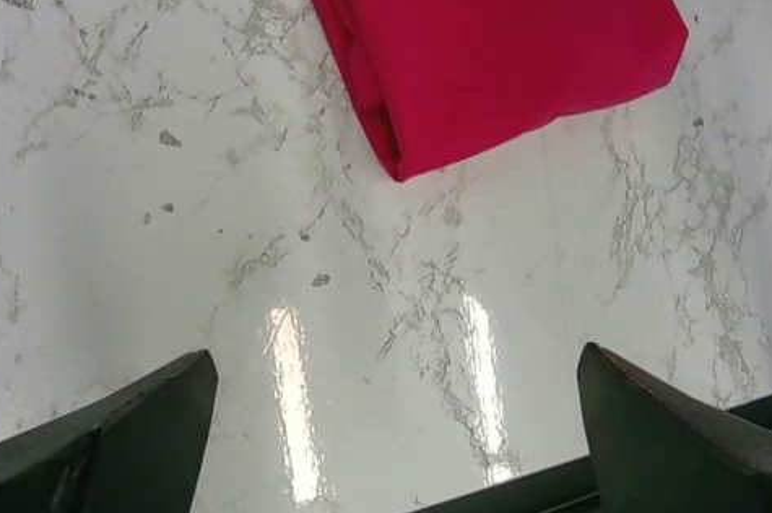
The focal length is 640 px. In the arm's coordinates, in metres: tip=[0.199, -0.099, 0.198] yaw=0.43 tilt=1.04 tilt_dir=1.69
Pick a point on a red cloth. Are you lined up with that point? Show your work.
Red cloth: at (486, 13)
Where the gripper would land if lowered straight down: (222, 348)
Error right in the picture ≈ 0.149 m
Error up in the picture ≈ 0.199 m
Picture right, in the arm's axes = (cos(yaw), sin(yaw)) = (cos(0.43), sin(0.43)) = (0.909, 0.417)
Picture up, in the arm's axes = (-sin(yaw), cos(yaw)) = (-0.417, 0.909)
Move = error right × picture right + error up × picture up = 0.149 × (0.909, 0.417) + 0.199 × (-0.417, 0.909) = (0.052, 0.243) m
Target = tip + move = (0.199, -0.099) + (0.052, 0.243) = (0.251, 0.144) m
Distance to move = √(0.052² + 0.243²) = 0.249 m
Lined up (within 0.02 m)? 0.249 ≥ 0.02, so no
